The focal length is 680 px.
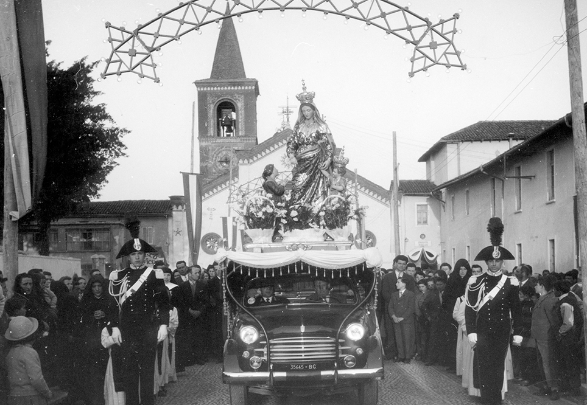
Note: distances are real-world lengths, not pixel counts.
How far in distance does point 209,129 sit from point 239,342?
43419 mm

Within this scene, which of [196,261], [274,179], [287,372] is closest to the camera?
[287,372]

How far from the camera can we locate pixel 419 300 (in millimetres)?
13436

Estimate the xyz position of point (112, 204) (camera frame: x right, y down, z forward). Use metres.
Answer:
(-12.71, 0.15, 47.50)

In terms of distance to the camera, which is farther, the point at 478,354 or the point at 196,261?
the point at 196,261

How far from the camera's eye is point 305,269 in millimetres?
9153

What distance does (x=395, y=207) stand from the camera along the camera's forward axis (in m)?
29.9

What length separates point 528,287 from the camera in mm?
10729

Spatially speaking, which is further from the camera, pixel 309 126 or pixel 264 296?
pixel 309 126

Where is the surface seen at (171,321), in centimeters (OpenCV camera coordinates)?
(-178, 174, 984)

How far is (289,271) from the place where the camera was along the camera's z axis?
29.9ft

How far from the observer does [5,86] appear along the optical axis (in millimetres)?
8958

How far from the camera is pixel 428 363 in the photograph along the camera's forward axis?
12.8 metres

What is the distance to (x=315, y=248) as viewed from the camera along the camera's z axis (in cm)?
967

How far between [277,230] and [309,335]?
2.63 m

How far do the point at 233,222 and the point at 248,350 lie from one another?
12.7ft

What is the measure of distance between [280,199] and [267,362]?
326cm

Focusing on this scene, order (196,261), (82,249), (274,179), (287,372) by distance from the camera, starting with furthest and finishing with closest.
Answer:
(82,249)
(196,261)
(274,179)
(287,372)

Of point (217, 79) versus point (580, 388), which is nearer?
point (580, 388)

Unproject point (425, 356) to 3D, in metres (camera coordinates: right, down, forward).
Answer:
(2.55, 2.98, 13.05)

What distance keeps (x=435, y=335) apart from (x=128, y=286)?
21.5ft

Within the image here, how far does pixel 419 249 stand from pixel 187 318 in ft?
90.5

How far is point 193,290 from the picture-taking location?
13.8 meters
